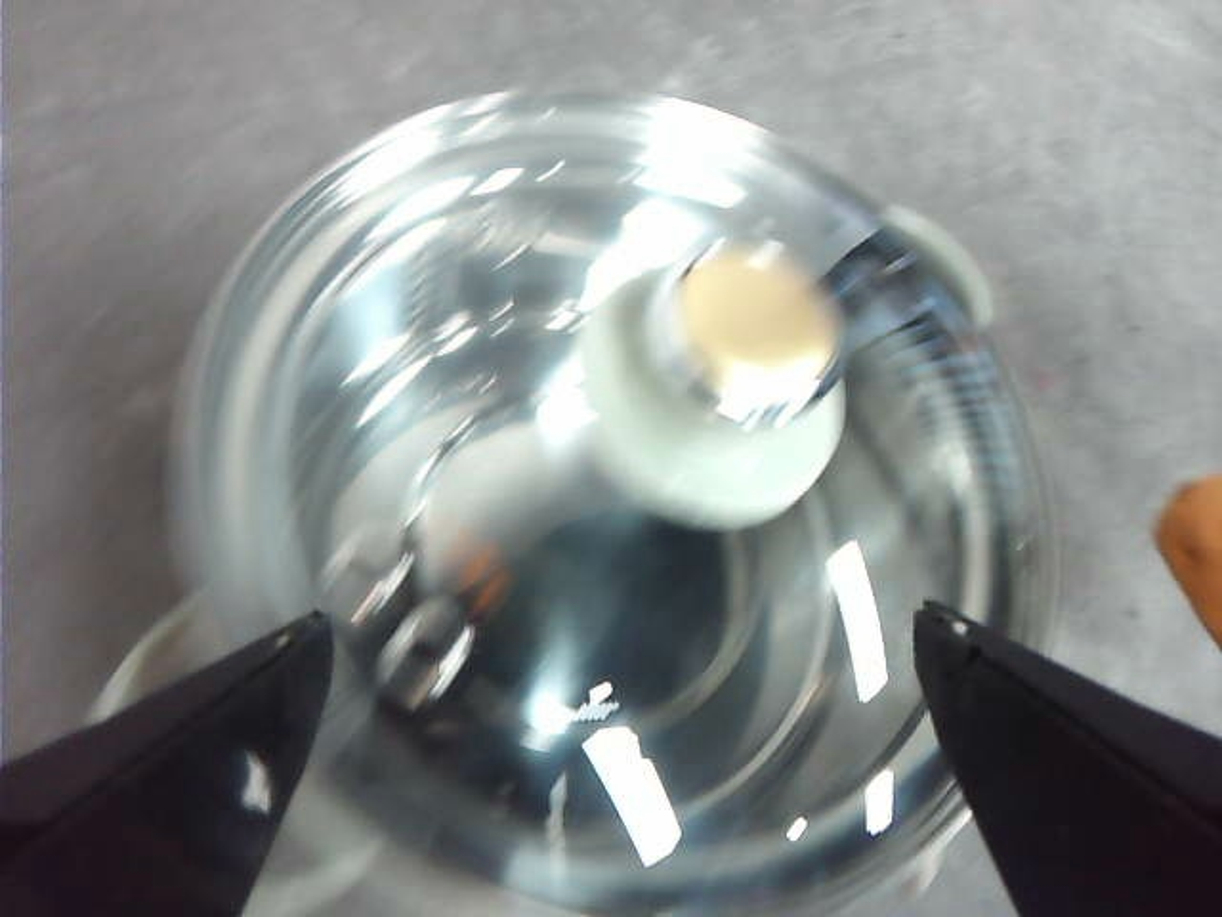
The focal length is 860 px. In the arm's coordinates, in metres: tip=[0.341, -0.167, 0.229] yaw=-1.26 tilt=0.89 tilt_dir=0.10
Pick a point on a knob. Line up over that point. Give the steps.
Knob: at (726, 383)
Where the gripper would land: (478, 817)
Gap right in the picture ≈ 0.028 m
Gap up in the picture ≈ 0.064 m
Picture right, in the arm's axes = (cos(yaw), sin(yaw)) = (cos(-1.26), sin(-1.26)) = (0.306, -0.952)
Picture up, in the arm's axes = (-sin(yaw), cos(yaw)) = (0.952, 0.306)
Move = gap right · picture right + gap up · picture up = 0.028 · (0.306, -0.952) + 0.064 · (0.952, 0.306) = (0.069, -0.007) m
Goal = tip + move = (0.341, -0.167) + (0.069, -0.007) = (0.410, -0.174) m
Length of the move = √(0.069² + (-0.007)²) = 0.069 m
Lined up before the move (within 0.02 m)? 0.069 ≥ 0.02, so no
